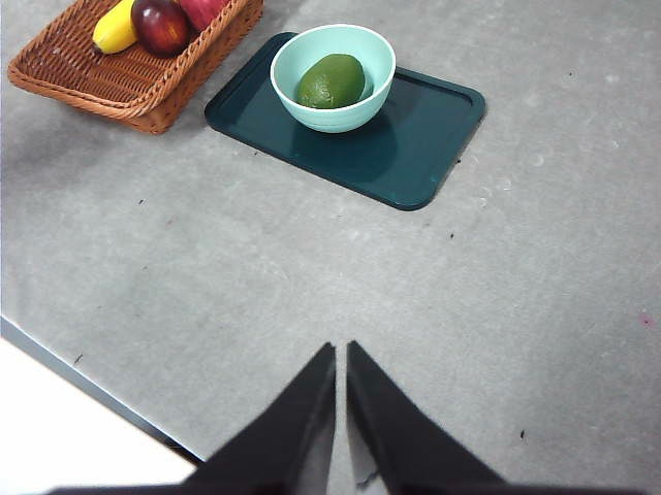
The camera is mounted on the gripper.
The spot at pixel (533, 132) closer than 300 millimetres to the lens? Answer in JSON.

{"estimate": false}

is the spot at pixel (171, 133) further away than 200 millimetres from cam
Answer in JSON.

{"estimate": true}

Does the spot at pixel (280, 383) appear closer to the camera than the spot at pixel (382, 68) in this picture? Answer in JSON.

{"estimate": true}

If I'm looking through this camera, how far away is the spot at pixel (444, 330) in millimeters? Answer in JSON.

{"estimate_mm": 367}

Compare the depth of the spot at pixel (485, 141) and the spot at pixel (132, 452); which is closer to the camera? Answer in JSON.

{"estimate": "spot at pixel (132, 452)"}

